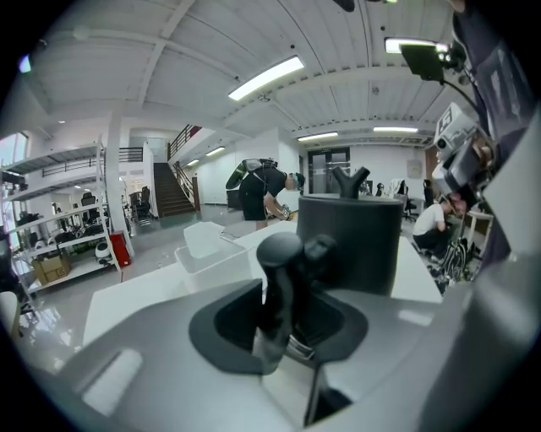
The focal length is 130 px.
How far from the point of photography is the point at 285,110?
248.5 centimetres

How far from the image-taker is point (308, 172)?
5.478 m

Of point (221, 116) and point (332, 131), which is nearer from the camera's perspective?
point (221, 116)

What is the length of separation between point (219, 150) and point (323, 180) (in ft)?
14.404

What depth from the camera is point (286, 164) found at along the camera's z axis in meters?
3.859

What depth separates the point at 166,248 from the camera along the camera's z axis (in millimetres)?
1857

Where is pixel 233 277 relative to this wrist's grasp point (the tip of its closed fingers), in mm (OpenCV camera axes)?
(-81, 57, 102)

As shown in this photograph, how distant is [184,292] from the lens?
7.87 inches

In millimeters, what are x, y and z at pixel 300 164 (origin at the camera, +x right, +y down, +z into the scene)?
(1086, -2176, 5006)

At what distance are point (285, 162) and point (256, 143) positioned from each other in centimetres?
112.2

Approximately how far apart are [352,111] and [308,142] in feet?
7.444

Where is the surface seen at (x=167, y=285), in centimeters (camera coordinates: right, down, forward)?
(-23.0, 15.0, 20.9)

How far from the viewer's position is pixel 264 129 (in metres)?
3.476

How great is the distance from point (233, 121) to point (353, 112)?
9.744 feet

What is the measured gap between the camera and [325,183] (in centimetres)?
521.4

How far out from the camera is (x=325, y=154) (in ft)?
16.119

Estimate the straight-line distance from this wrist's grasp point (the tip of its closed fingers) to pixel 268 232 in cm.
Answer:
44.0

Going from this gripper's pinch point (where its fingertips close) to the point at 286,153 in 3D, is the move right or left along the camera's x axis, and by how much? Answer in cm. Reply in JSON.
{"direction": "right", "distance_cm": 36.6}

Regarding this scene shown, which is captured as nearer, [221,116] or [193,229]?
[193,229]

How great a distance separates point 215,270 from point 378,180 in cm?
569.6

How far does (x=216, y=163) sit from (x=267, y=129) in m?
2.635

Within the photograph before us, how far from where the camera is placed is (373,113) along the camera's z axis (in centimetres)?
216.1

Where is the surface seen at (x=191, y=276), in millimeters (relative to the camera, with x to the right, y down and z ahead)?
(-131, 95, 171)

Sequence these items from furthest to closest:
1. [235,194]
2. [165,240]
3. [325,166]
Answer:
[325,166], [235,194], [165,240]

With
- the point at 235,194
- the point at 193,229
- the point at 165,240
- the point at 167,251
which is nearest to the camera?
the point at 193,229

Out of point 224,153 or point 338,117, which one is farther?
point 224,153

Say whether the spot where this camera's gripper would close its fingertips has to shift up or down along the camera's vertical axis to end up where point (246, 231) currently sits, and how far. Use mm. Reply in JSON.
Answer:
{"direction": "down", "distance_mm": 290}
